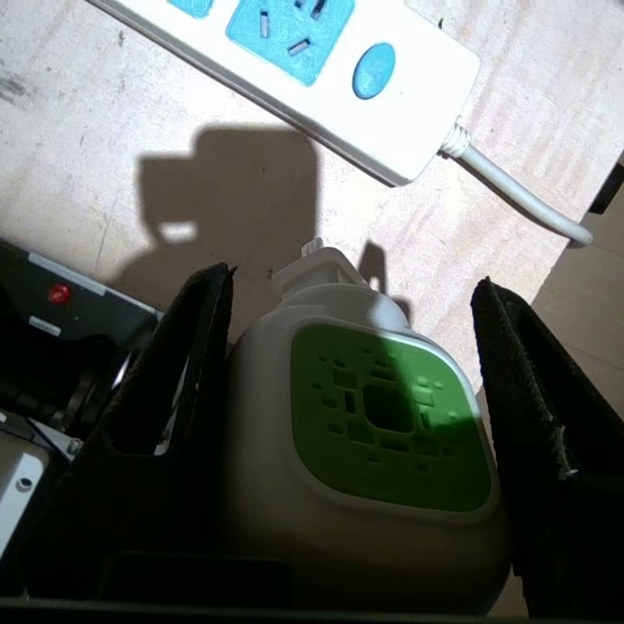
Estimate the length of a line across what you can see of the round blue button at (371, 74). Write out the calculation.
Physical span ≈ 2.1 cm
Opposite edges: (360, 98), (387, 43)
Span in the image = sqrt((387 - 360)^2 + (98 - 43)^2) = 61 px
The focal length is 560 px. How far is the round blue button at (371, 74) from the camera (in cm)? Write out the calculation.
Distance from the camera = focal length * physical span / span in the image = 560 * 2.1 / 61 = 19.3 cm
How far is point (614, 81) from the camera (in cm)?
23.9
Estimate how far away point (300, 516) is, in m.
0.073
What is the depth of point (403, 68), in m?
0.199
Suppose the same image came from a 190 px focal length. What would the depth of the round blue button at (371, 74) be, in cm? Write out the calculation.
Distance from the camera = focal length * physical span / span in the image = 190 * 2.1 / 61 = 6.5 cm
